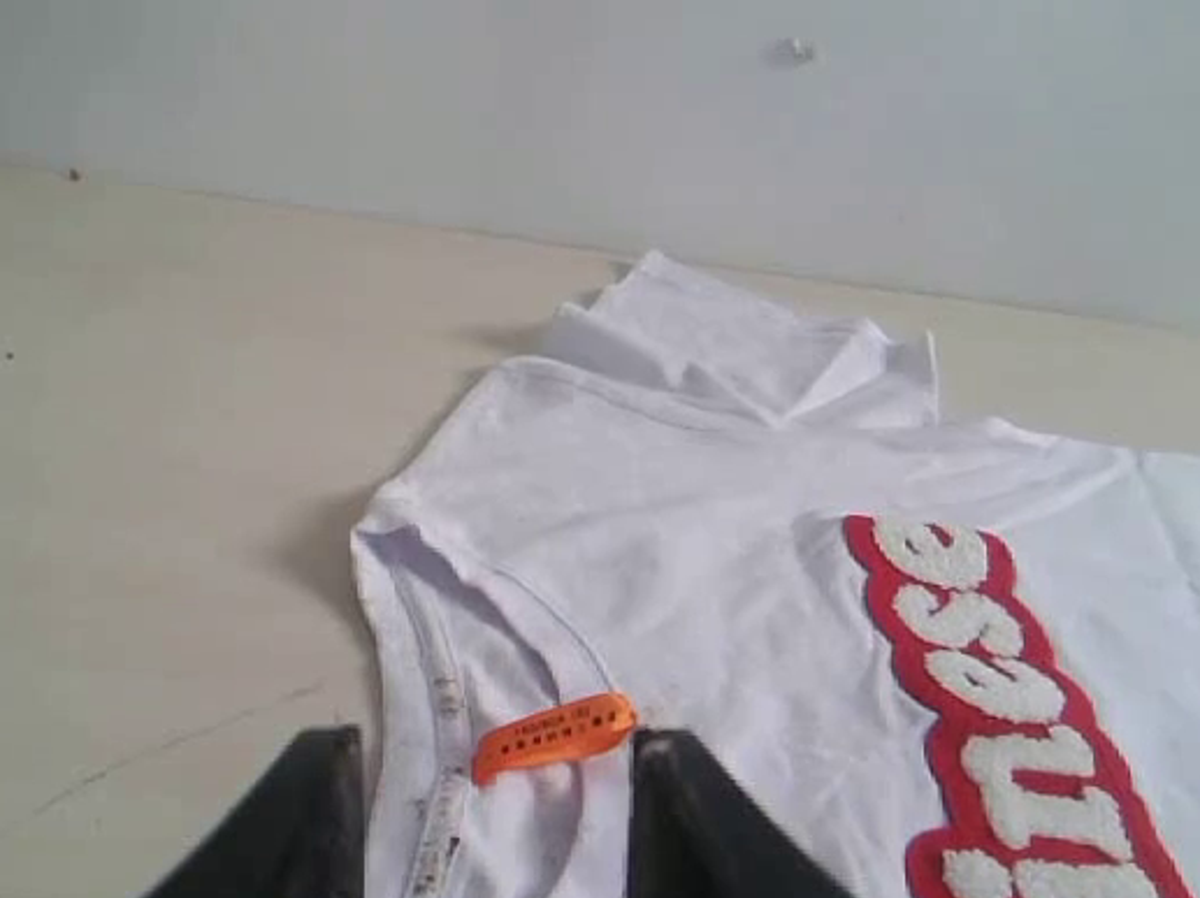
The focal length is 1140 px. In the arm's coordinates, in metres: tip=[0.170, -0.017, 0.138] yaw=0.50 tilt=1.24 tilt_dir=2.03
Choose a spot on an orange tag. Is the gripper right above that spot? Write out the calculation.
Orange tag: pixel (555, 736)
Spot straight below the gripper: below the image
Offset right in the image ≈ 0.039 m
Offset up in the image ≈ 0.144 m
Image right, in the arm's axes = (cos(yaw), sin(yaw)) = (cos(0.50), sin(0.50)) = (0.878, 0.479)
Image up, in the arm's axes = (-sin(yaw), cos(yaw)) = (-0.479, 0.878)
Move = offset right * image right + offset up * image up = 0.039 * (0.878, 0.479) + 0.144 * (-0.479, 0.878) = (-0.035, 0.145) m
Goal = tip + move = (0.170, -0.017) + (-0.035, 0.145) = (0.135, 0.128) m
Length of the move = sqrt((-0.035)^2 + 0.145^2) = 0.149 m
Lined up (within 0.02 m)? 0.149 >= 0.02, so no
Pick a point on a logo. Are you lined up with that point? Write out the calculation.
Logo: pixel (1043, 766)
Spot straight below the gripper: below the image
Offset right in the image ≈ 0.201 m
Offset up in the image ≈ 0.161 m
Image right, in the arm's axes = (cos(yaw), sin(yaw)) = (cos(0.50), sin(0.50)) = (0.878, 0.479)
Image up, in the arm's axes = (-sin(yaw), cos(yaw)) = (-0.479, 0.878)
Move = offset right * image right + offset up * image up = 0.201 * (0.878, 0.479) + 0.161 * (-0.479, 0.878) = (0.099, 0.238) m
Goal = tip + move = (0.170, -0.017) + (0.099, 0.238) = (0.269, 0.221) m
Length of the move = sqrt(0.099^2 + 0.238^2) = 0.258 m
Lined up (within 0.02 m)? 0.258 >= 0.02, so no
